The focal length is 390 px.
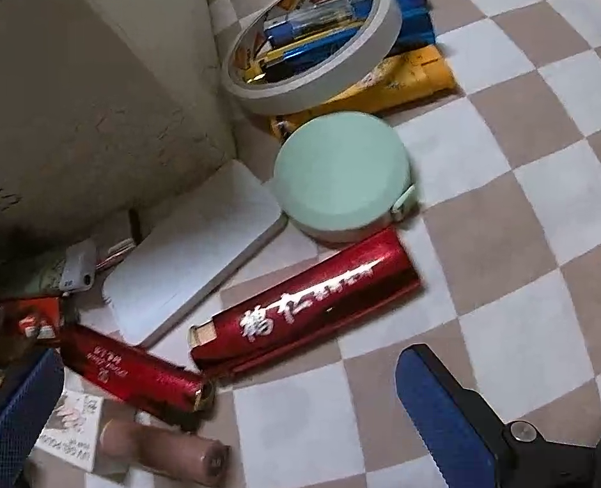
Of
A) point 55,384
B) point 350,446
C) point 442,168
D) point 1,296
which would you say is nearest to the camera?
point 55,384

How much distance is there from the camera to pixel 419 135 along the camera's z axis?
0.468 feet

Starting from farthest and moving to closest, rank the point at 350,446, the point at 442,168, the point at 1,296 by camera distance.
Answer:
the point at 1,296
the point at 442,168
the point at 350,446

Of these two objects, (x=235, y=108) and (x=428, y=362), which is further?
(x=235, y=108)

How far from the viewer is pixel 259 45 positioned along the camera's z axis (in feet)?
0.586

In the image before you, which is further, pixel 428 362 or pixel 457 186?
pixel 457 186

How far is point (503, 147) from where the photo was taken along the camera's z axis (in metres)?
0.131

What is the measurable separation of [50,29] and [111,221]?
0.327 ft

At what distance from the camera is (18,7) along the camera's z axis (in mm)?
71

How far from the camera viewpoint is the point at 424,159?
0.139 m

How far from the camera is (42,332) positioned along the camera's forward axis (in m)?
0.151

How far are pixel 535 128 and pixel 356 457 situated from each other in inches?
5.21

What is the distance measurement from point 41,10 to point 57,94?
32mm

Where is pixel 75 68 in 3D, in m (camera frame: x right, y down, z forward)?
(-0.066, -0.054, 0.096)

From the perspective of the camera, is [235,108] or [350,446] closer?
[350,446]

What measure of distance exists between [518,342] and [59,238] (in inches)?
7.89

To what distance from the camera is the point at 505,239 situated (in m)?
0.120

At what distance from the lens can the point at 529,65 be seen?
0.452 feet

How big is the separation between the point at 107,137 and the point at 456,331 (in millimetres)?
136

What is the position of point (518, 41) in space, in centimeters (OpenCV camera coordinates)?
(10.4, -8.9, 14.3)

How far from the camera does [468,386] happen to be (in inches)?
4.23

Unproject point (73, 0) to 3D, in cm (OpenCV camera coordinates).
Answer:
(-5.7, -6.5, 7.6)

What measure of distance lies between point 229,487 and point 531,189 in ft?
0.478
